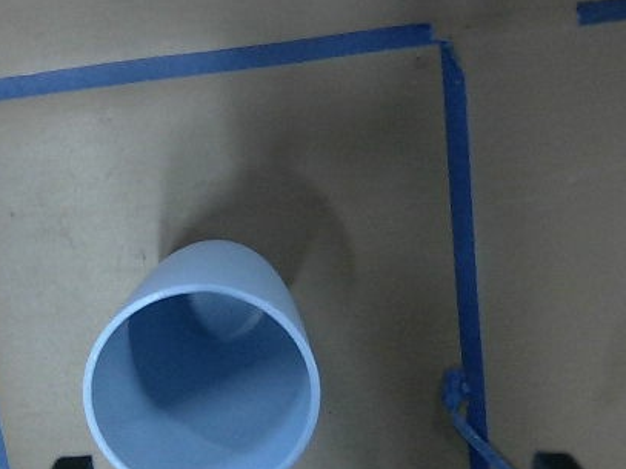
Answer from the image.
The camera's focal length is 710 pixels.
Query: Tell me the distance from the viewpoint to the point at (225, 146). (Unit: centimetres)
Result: Somewhere near 32 centimetres.
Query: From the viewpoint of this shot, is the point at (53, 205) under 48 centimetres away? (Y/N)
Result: Y.
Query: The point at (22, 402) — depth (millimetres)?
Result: The camera is 348 millimetres from the point at (22, 402).
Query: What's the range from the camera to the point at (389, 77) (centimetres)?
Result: I'd estimate 32 centimetres.
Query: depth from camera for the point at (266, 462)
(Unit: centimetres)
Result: 26 centimetres from the camera.
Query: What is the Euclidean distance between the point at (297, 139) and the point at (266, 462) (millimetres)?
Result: It's about 141 millimetres.
